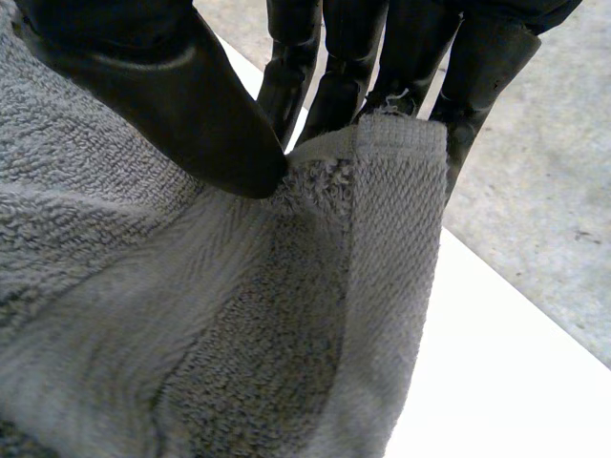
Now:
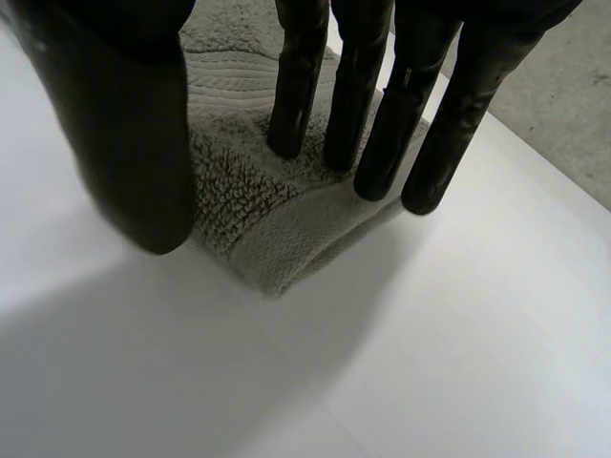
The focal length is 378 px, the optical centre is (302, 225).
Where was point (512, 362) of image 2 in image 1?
out of view
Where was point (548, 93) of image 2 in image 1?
[533, 243]
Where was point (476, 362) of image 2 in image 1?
out of view
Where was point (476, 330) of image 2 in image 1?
out of view
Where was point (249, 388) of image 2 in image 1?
out of view
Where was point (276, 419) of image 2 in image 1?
out of view
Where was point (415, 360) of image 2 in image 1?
out of view
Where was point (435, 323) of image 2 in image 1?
out of view
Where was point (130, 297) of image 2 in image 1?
out of view
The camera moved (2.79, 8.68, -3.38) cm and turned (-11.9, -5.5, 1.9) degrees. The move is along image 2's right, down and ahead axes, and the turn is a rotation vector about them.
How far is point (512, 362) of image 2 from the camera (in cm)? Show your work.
Match in image 1: out of view, so can't triangulate
Depth: about 26.3 cm
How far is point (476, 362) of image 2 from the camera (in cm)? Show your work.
Match in image 1: out of view, so can't triangulate
Depth: about 25.0 cm
